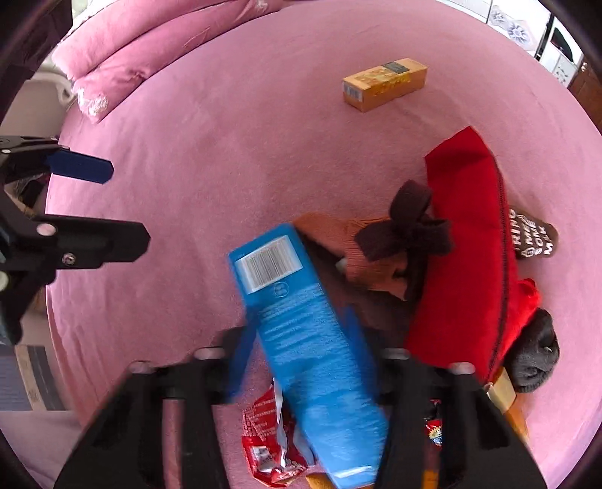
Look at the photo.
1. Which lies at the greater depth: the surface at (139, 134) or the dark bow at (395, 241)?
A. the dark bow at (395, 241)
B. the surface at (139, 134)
B
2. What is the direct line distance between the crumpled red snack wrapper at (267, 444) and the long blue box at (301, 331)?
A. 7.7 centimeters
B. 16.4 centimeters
A
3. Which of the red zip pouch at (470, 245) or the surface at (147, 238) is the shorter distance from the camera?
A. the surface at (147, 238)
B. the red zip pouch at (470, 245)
A
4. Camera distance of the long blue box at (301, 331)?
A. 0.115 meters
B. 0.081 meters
A
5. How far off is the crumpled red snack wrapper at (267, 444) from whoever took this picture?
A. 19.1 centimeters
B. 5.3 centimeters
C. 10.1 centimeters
C
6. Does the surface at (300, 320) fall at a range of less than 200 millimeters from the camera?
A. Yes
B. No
A
